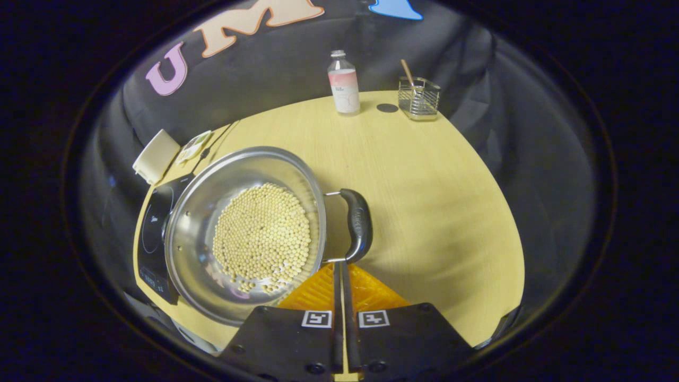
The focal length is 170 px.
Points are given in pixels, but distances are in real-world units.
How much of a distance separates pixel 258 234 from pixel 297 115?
1.215 feet

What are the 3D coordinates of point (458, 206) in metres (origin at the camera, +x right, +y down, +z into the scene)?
(0.176, 0.018, 0.210)

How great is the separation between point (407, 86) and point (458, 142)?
18.0cm

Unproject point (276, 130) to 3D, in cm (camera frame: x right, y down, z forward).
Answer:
(-16.6, -18.9, 39.0)

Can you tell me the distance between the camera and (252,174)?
259 mm

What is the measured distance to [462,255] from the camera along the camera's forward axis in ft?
0.556

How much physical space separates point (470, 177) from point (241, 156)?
39.0 cm

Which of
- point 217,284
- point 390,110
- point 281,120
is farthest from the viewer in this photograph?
point 281,120

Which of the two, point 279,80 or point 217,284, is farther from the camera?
point 279,80

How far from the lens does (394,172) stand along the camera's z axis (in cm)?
26.2

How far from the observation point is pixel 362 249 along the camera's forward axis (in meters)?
0.134

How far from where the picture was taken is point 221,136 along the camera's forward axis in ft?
1.473

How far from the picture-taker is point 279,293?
173 mm

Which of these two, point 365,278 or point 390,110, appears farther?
point 390,110

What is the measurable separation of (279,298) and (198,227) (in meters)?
0.210

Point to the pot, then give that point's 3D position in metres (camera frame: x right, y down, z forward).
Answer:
(245, 233), at (-0.146, 0.067, 0.228)

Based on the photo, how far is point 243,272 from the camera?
194 mm

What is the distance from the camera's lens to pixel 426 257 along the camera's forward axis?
182 mm
